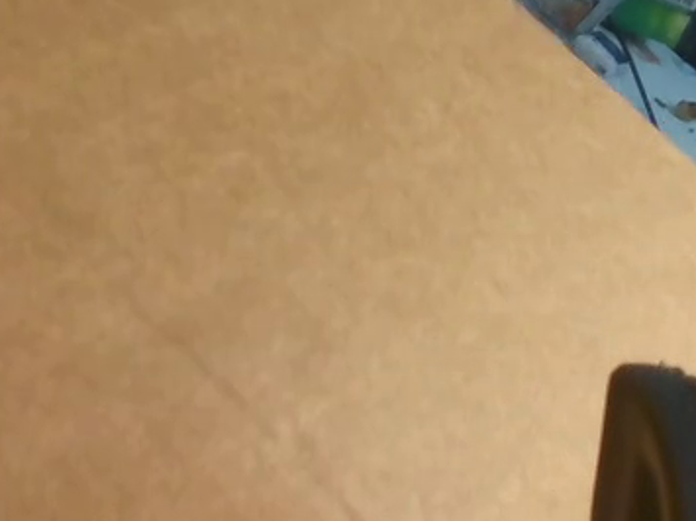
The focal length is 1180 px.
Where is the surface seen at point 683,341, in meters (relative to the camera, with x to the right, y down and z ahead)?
(0.056, 0.013, 0.207)

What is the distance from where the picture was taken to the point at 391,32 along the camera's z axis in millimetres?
217

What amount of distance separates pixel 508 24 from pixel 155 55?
105 millimetres

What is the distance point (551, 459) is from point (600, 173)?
83 millimetres

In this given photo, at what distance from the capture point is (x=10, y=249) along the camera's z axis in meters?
0.128

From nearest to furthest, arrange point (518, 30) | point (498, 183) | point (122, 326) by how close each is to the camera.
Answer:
point (122, 326)
point (498, 183)
point (518, 30)

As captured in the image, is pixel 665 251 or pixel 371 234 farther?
pixel 665 251

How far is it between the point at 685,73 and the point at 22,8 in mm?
1223

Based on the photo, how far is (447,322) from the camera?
0.555ft

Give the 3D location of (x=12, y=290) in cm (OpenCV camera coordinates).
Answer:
(-3.6, 0.3, 12.5)

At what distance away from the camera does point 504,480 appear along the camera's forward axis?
6.05 inches

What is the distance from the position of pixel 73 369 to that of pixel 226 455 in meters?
0.019

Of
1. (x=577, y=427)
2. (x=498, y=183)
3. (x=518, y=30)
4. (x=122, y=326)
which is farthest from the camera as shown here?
(x=518, y=30)

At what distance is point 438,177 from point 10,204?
8.0cm

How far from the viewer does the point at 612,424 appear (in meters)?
0.116

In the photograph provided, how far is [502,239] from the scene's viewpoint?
0.633 feet

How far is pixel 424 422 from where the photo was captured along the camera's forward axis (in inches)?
5.98

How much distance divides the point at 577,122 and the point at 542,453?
9.6 cm

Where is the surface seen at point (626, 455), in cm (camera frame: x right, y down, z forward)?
(2.5, 1.8, 11.1)

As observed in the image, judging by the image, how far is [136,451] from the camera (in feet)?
0.396

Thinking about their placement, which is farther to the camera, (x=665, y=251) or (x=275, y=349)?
(x=665, y=251)

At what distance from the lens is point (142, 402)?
125mm

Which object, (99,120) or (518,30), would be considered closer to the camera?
(99,120)
